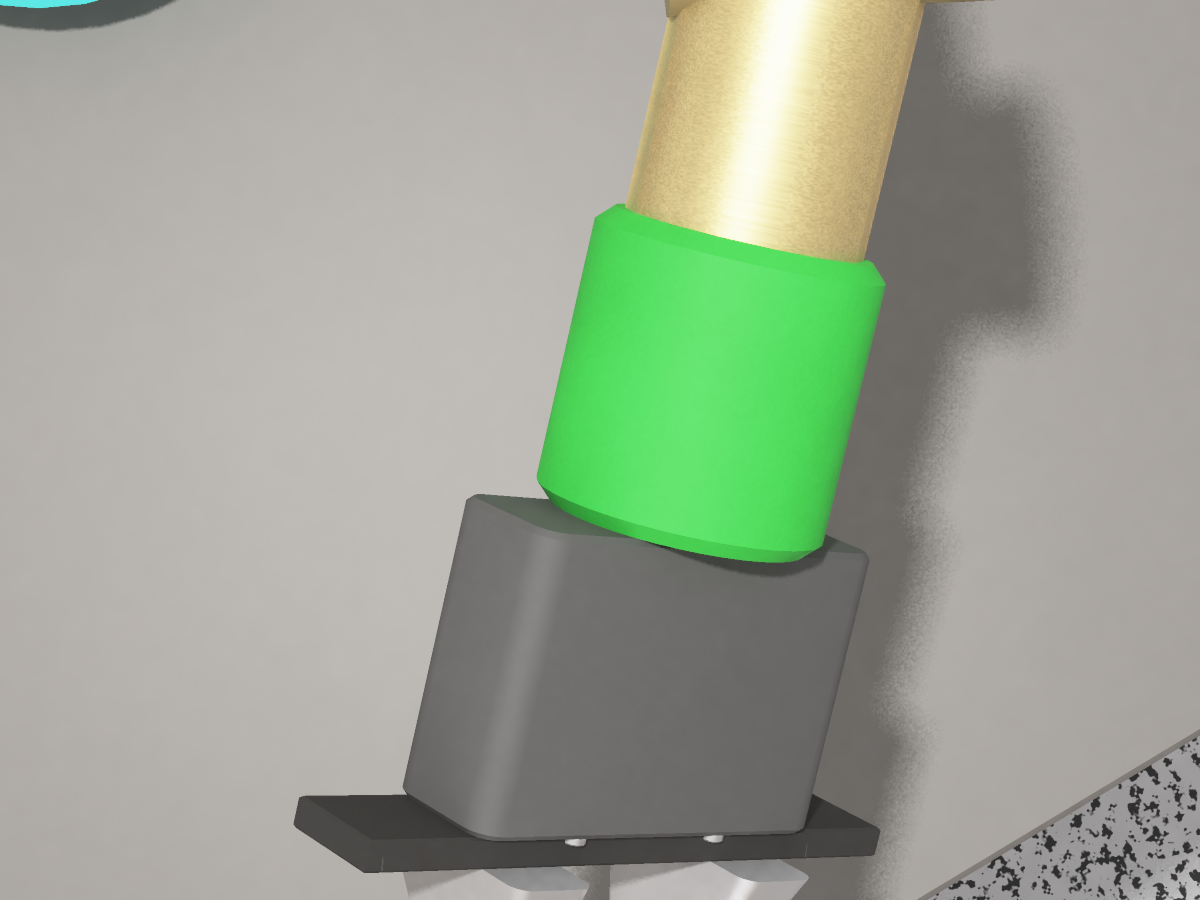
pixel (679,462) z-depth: 0.485 m
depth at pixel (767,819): 0.529 m
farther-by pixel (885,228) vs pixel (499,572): 0.387 m
